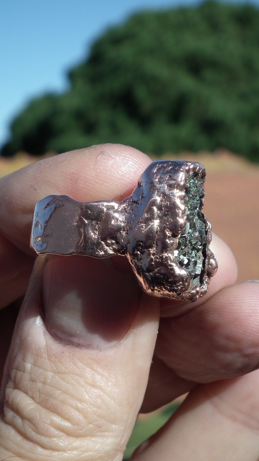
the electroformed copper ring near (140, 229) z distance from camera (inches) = 3.8
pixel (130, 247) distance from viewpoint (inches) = 3.8
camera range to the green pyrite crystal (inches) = 4.1
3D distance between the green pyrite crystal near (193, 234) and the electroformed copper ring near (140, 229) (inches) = 0.5
